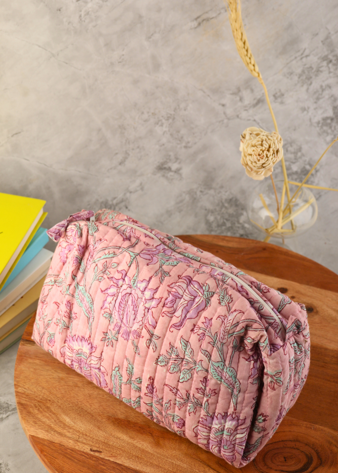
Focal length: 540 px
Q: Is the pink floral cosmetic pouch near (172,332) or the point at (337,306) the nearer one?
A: the pink floral cosmetic pouch near (172,332)
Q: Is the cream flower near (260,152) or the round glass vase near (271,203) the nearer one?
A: the cream flower
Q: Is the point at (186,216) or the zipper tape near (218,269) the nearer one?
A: the zipper tape near (218,269)
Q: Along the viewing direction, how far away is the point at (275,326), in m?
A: 0.460 m
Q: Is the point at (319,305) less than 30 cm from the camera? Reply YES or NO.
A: NO
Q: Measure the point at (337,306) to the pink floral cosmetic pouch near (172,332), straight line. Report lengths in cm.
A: 24.4 cm
